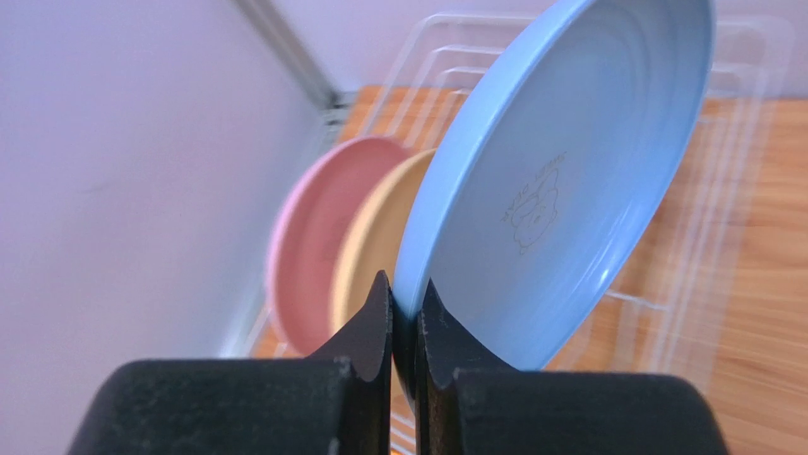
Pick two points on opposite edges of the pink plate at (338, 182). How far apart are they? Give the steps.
Actual size: about 15.2 cm
Opposite edges: (279, 333), (365, 137)
Size in pixels = sqrt((365 - 279)^2 + (333 - 137)^2) = 214 px
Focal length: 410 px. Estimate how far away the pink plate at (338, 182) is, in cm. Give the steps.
Distance from the camera = focal length * actual size / size in pixels = 410 * 15.2 / 214 = 29.1 cm
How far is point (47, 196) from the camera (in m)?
0.352
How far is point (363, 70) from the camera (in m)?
0.562
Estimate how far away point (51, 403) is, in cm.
38.1
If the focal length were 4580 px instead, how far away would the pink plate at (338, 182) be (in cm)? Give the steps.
Distance from the camera = focal length * actual size / size in pixels = 4580 * 15.2 / 214 = 325.3 cm
